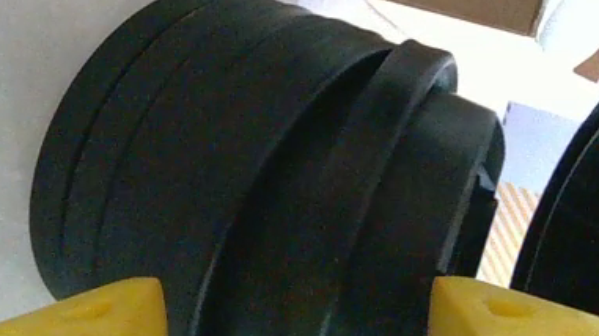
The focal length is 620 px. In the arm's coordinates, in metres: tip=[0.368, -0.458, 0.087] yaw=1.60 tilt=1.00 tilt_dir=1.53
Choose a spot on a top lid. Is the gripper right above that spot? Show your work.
Top lid: pixel (387, 234)
Where the gripper would land: (247, 285)
Error right in the image ≈ 0.016 m
Error up in the image ≈ 0.006 m
Image right, in the arm's axes = (cos(yaw), sin(yaw)) = (cos(1.60), sin(1.60)) = (-0.029, 1.000)
Image up, in the arm's axes = (-sin(yaw), cos(yaw)) = (-1.000, -0.029)
Move = error right · image right + error up · image up = 0.016 · (-0.029, 1.000) + 0.006 · (-1.000, -0.029) = (-0.006, 0.016) m
New position = tip + move = (0.368, -0.458) + (-0.006, 0.016) = (0.362, -0.442) m
Distance to move = √((-0.006)² + 0.016²) = 0.017 m
Lined up (within 0.02 m)? 0.017 < 0.02, so yes
